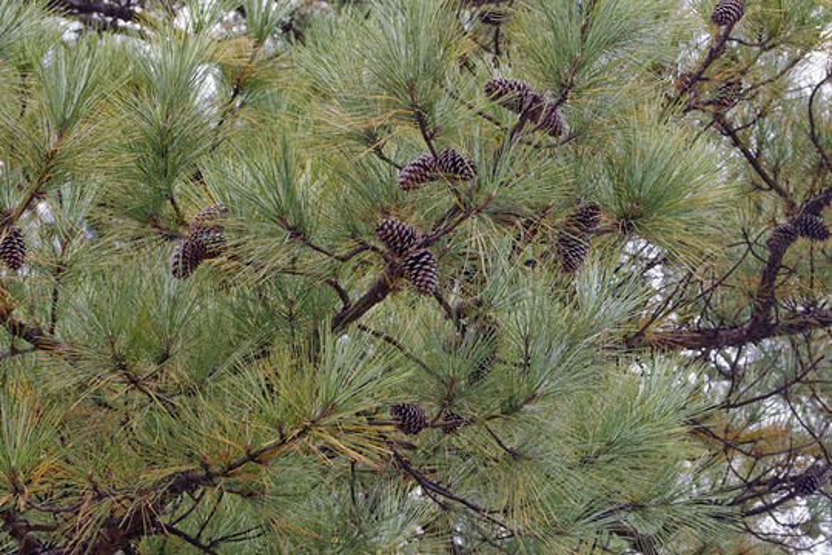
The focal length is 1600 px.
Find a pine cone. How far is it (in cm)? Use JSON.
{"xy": [507, 93], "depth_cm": 283.8}
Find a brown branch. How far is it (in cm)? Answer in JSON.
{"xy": [444, 491], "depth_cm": 319.7}
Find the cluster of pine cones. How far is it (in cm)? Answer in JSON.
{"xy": [527, 104], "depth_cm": 282.9}
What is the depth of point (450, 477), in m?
3.29
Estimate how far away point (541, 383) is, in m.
2.89
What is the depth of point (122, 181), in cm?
308.0
